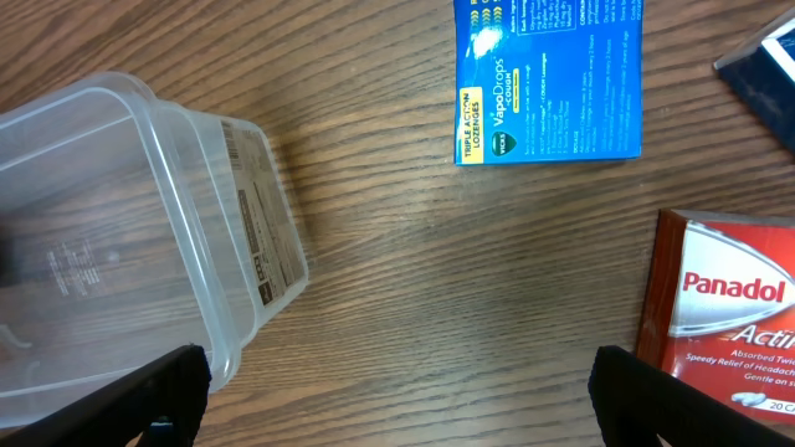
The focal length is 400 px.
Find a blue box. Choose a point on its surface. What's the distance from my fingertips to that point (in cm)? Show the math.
Where the fingertips would meet: at (393, 369), depth ≈ 9.5 cm
Blue box: at (548, 67), depth ≈ 17.4 cm
Ahead = object depth - fingertip depth = 17.4 - 9.5 = 7.9 cm
Right of the fingertips ≈ 6.7 cm
Down from the fingertips ≈ -10.2 cm
Distance = √(ahead² + right² + down²) = √(7.9² + 6.7² + (-10.2)²) = 14.5 cm
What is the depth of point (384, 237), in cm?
23.9
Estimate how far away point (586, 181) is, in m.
0.207
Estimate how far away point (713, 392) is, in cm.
17.9
